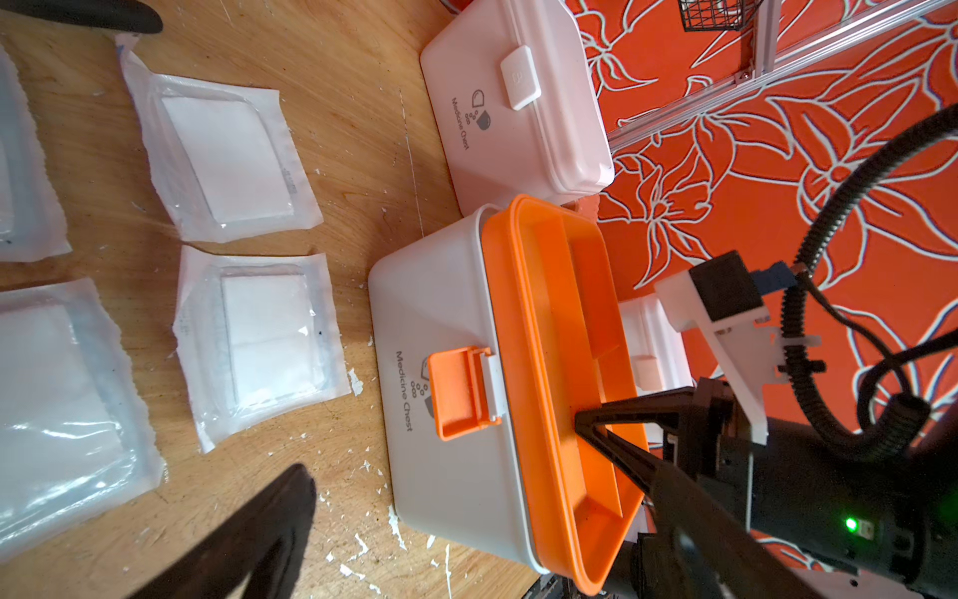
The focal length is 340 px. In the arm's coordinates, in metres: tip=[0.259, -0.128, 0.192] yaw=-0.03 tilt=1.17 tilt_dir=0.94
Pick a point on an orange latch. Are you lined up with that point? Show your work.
Orange latch: at (460, 408)
Where the gripper would land if lowered vertically: (243, 460)
Gap right in the image: about 0.063 m
Gap up in the image: about 0.025 m
Image right, in the arm's axes = (cos(yaw), sin(yaw)) = (cos(-0.03), sin(-0.03)) = (1.000, -0.030)
Image up, in the arm's axes = (-sin(yaw), cos(yaw)) = (0.030, 1.000)
Move = gap right * image right + gap up * image up = 0.063 * (1.000, -0.030) + 0.025 * (0.030, 1.000) = (0.064, 0.023) m
Target = tip + move = (0.259, -0.128) + (0.064, 0.023) = (0.323, -0.105) m
Distance to move = sqrt(0.064^2 + 0.023^2) = 0.068 m
Lined up (within 0.02 m)? 0.068 >= 0.02, so no
